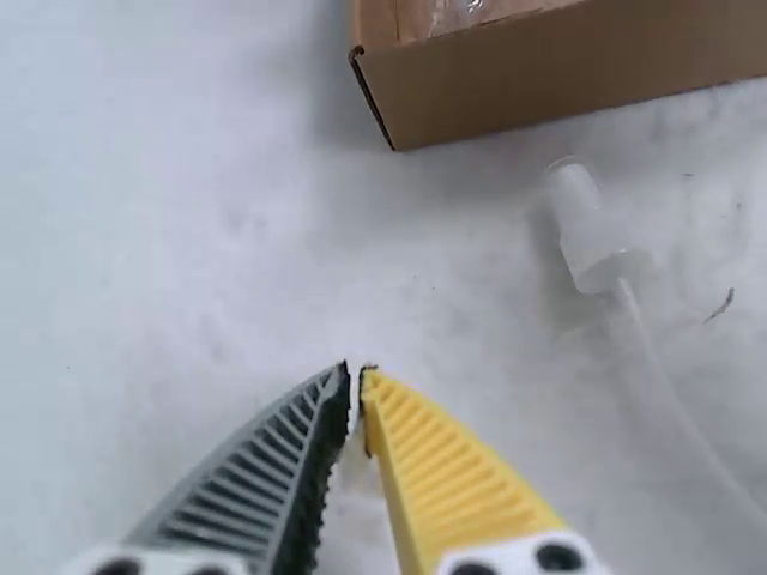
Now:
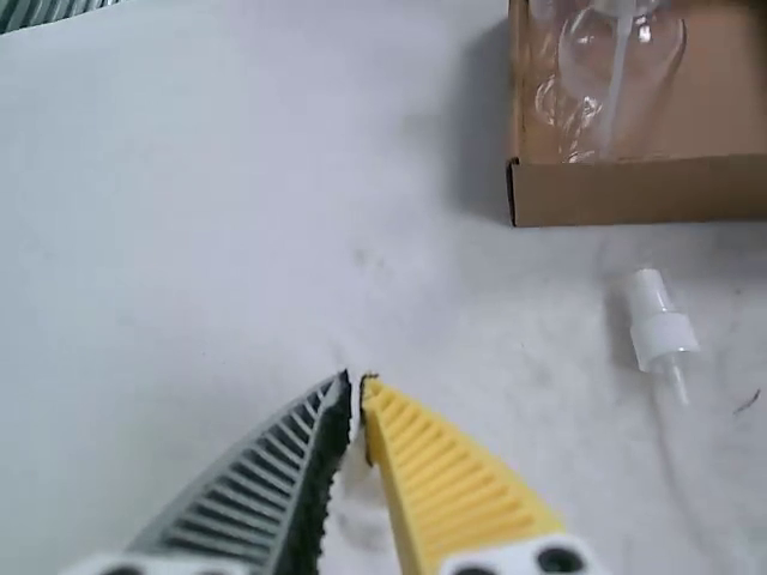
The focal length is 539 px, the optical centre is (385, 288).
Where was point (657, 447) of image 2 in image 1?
[615, 386]
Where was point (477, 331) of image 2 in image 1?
[374, 282]
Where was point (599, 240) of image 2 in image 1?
[508, 147]
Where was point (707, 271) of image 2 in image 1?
[643, 158]
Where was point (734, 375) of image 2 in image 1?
[697, 277]
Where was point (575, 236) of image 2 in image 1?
[480, 149]
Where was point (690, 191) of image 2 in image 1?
[604, 57]
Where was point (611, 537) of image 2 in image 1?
[574, 516]
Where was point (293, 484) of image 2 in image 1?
on the gripper
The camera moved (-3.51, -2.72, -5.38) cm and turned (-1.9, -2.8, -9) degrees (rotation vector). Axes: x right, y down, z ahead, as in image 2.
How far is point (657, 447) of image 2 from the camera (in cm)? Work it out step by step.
Same point in image 1: (615, 386)
Lens distortion: small
Corrected for the turn = (615, 386) rotated by (1.9, 2.8, 9) degrees = (628, 407)
Parallax in y = 407 - 447 = -40 px
Pixels from centre = 407 - 288 = 119 px
Depth = (focal length * move down - pixels from centre * move ahead) / parallax = (539 * (-2.72) - 119 * (-5.38)) / (-40) = (-1466.08 - (-640.22)) / (-40) = -825.86 / (-40) = 20.6 cm
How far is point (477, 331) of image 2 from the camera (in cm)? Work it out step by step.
Same point in image 1: (374, 282)
Lens distortion: small
Corrected for the turn = (374, 282) rotated by (1.9, 2.8, 9) degrees = (403, 265)
Parallax in x = 403 - 477 = -74 px
Pixels from centre = 403 - 385 = 18 px
Depth = (focal length * move right - pixels from centre * move ahead) / parallax = (539 * (-3.51) - 18 * (-5.38)) / (-74) = (-1891.89 - (-96.84)) / (-74) = -1795.05 / (-74) = 24.3 cm
